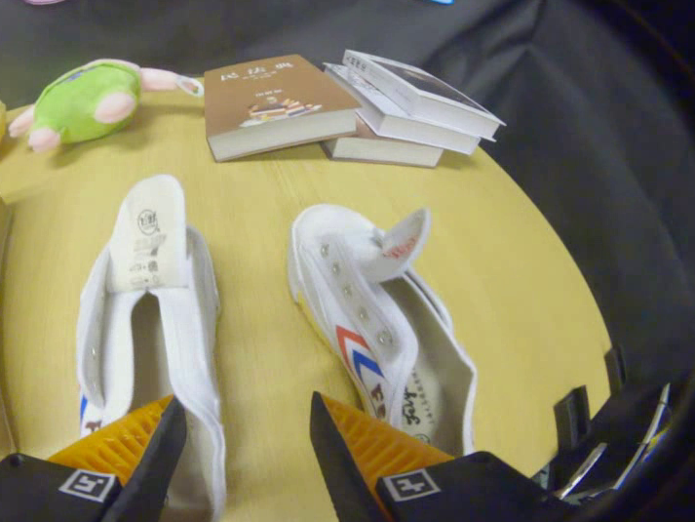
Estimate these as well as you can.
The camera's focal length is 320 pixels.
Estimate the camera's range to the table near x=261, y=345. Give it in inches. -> about 8.3 inches
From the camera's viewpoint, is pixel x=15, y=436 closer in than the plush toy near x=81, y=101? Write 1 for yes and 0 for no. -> 1
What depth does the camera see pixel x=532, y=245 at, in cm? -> about 41.5 centimeters
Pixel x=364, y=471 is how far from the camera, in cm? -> about 7.8 centimeters
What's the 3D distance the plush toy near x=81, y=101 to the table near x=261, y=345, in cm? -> about 34.5 centimeters
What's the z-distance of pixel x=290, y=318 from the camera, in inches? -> about 9.2 inches
